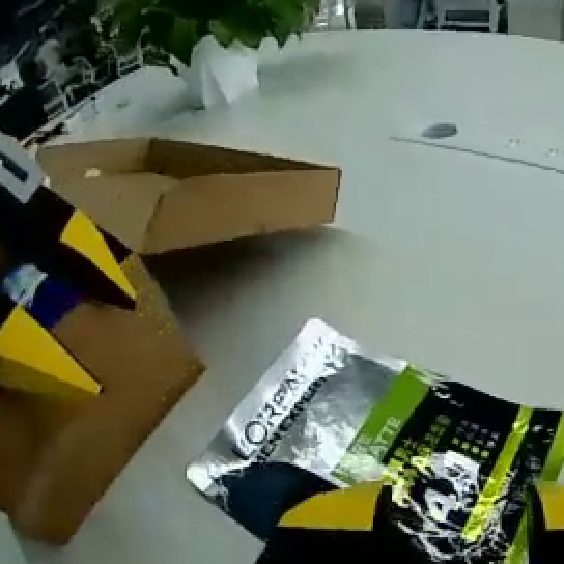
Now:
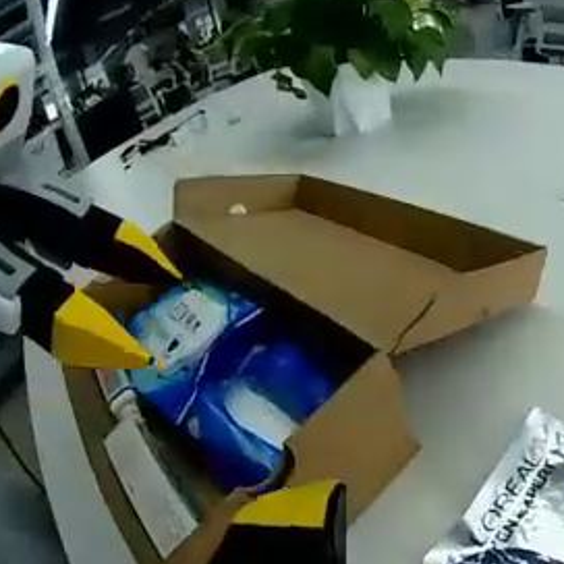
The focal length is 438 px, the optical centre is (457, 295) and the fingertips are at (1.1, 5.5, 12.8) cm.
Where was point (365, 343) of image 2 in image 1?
[126, 248]
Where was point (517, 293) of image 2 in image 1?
[304, 212]
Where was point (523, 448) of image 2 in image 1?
[292, 360]
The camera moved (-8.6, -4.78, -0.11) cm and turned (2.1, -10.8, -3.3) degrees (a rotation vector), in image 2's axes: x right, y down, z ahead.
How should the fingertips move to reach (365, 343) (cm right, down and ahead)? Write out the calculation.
In image 1: (126, 248)
Lens distortion: too large to triangulate
Depth ≈ 20.4 cm
Right of the camera = (x - centre x) * depth / focal length = (365 - 457) * 20.4 / 438 = -4.3 cm
Down from the camera = (y - centre y) * depth / focal length = (343 - 295) * 20.4 / 438 = 2.2 cm
From the fingertips = (right, down, depth) - fingertips = (-4.3, 2.2, 20.4) - (1.1, 5.5, 12.8) = (-5.4, -3.3, 7.6) cm
Would the fingertips close on that exact spot? no
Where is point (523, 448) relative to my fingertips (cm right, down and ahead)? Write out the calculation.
In image 1: (292, 360)
Lens distortion: too large to triangulate
Depth ≈ 24.5 cm
Right of the camera ≈ 3.9 cm
Down from the camera ≈ 9.1 cm
From the fingertips = (right, down, depth) - fingertips = (3.9, 9.1, 24.5) - (1.1, 5.5, 12.8) = (2.8, 3.6, 11.7) cm
Would the fingertips close on that exact spot? no
